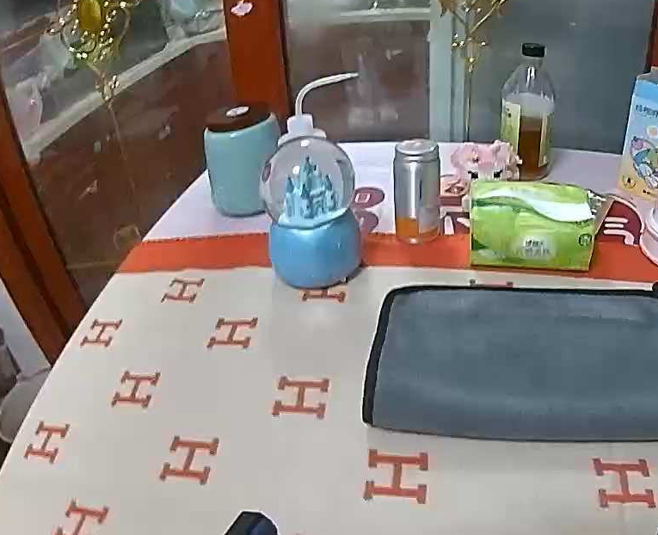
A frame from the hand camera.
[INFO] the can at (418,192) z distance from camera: 58.4 centimetres
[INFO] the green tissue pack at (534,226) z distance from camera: 51.9 centimetres
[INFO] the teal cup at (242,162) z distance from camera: 68.7 centimetres
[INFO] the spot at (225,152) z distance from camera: 68.2 centimetres
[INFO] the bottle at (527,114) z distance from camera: 67.1 centimetres
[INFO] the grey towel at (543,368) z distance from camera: 41.8 centimetres
